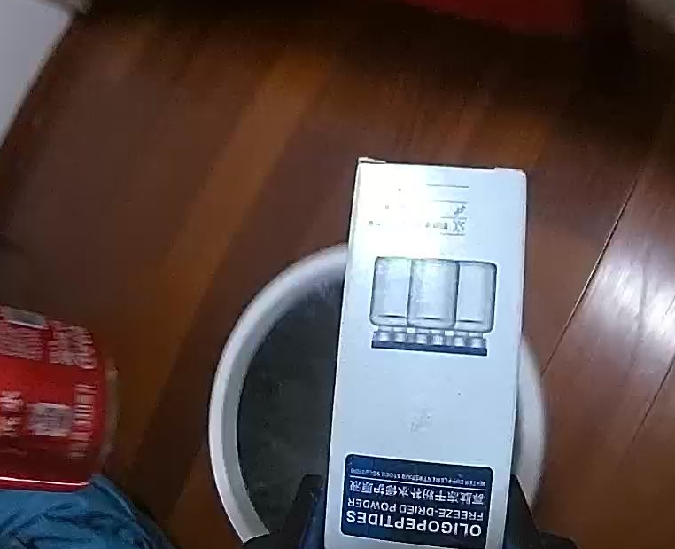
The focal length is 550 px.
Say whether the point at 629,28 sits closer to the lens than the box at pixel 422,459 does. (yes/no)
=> No.
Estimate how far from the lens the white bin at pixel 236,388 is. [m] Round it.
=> 0.41 m.
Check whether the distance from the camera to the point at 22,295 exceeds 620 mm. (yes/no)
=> Yes.
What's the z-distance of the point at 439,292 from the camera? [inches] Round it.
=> 4 in.
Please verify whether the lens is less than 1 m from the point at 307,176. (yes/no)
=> Yes.
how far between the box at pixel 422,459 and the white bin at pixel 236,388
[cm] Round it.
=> 34 cm.
